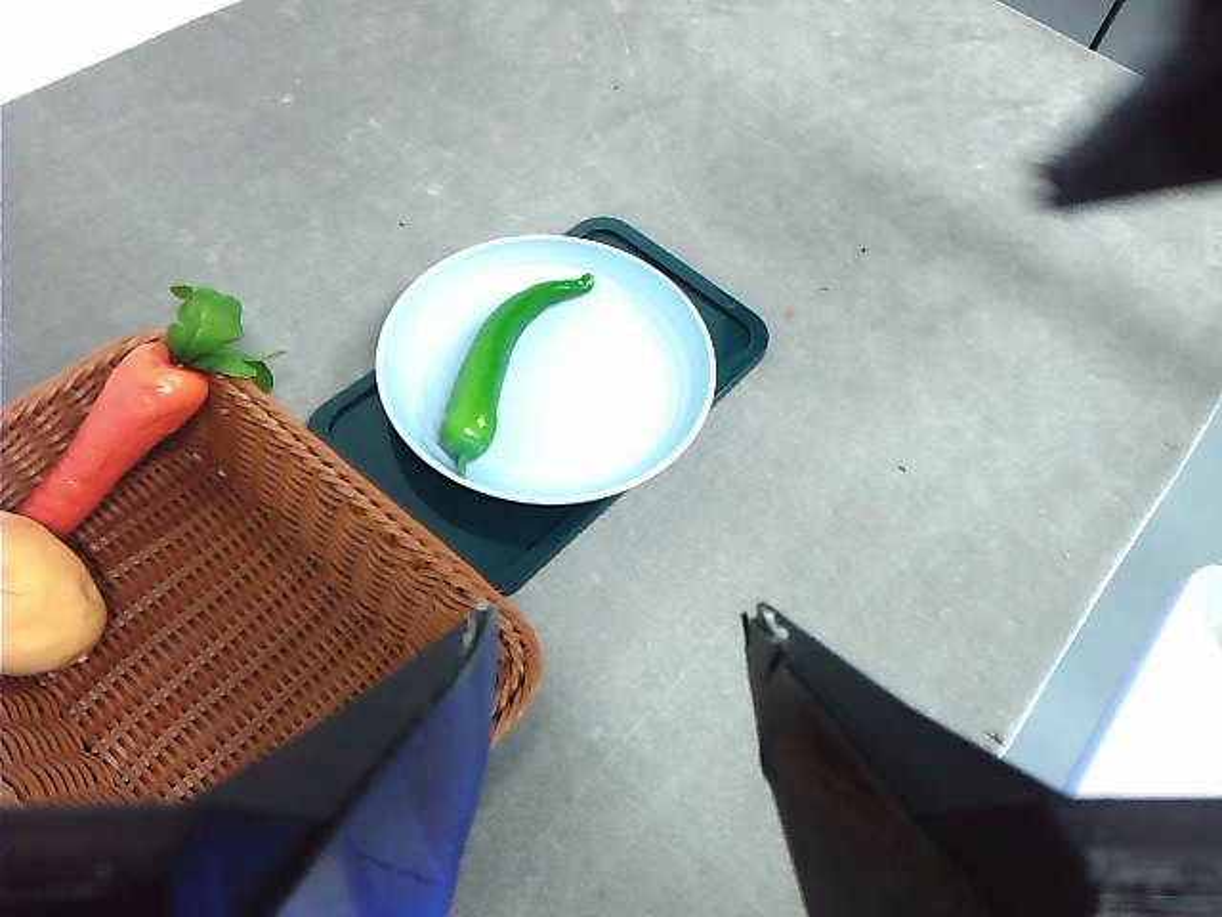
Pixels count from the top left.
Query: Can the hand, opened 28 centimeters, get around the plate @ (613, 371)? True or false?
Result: true
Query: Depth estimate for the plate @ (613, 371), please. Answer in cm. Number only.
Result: 54.3
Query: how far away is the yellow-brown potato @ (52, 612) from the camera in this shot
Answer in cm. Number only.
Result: 37.7
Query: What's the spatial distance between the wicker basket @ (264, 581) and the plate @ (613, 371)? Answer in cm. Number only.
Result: 23.5
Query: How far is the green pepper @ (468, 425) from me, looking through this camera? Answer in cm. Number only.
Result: 48.2
